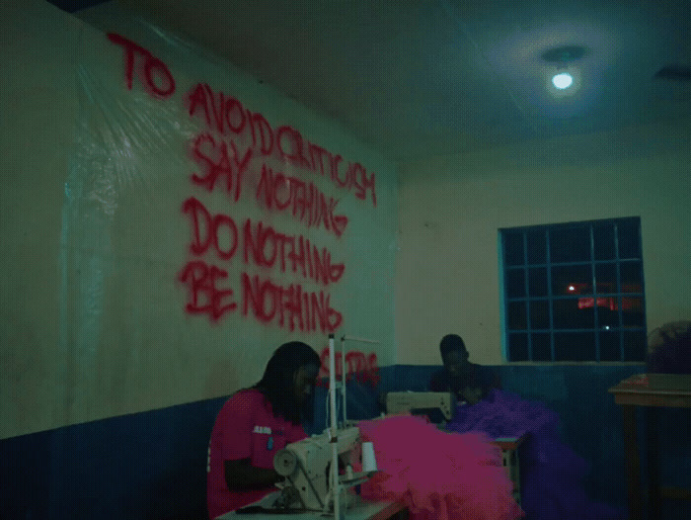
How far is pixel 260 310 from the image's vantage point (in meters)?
4.23

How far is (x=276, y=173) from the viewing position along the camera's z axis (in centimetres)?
450

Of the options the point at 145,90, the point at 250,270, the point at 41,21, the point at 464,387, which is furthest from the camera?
the point at 464,387

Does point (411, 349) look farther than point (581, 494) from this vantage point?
Yes

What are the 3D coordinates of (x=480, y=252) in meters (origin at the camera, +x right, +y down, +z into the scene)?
(1.36, -0.07, 6.13)

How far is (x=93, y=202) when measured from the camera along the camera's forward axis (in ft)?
9.96

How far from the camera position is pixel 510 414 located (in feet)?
14.5

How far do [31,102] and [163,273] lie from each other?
114 centimetres

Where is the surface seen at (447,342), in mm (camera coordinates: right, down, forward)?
(894, 721, 5301)

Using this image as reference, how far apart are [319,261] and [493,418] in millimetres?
1821

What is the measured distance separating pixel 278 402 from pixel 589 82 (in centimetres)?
333

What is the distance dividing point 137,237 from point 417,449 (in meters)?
1.85

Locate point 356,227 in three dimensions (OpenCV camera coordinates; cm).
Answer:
(11, -30, 568)

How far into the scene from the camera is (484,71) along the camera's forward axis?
4.34 m

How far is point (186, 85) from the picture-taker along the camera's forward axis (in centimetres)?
374

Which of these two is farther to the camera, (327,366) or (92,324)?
(327,366)

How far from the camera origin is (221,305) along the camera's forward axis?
3.88m

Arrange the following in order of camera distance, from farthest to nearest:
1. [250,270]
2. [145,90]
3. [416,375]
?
[416,375], [250,270], [145,90]

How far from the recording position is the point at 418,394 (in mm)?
4469

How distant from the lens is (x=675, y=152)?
539cm

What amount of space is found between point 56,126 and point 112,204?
48 cm

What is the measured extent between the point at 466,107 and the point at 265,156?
179cm
